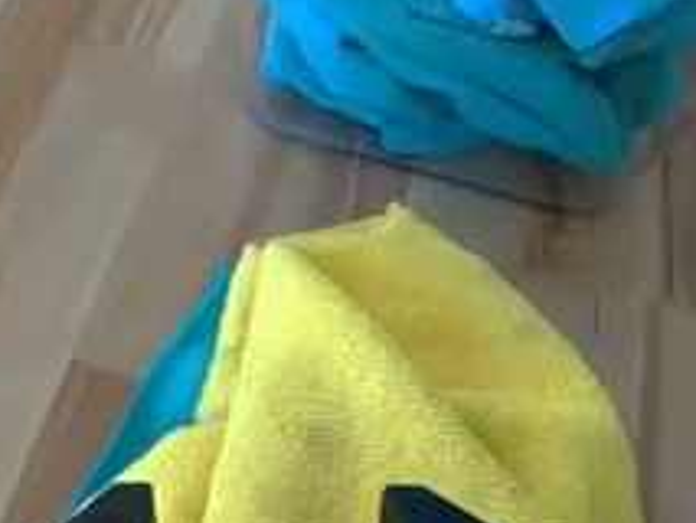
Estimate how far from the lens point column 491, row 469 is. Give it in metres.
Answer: 0.246
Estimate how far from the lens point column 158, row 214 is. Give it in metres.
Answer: 0.359
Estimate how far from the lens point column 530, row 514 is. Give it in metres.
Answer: 0.244
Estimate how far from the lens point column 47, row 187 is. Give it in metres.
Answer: 0.355
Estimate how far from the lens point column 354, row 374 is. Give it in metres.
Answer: 0.253
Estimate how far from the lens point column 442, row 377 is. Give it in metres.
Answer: 0.276
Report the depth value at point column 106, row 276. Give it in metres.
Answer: 0.338
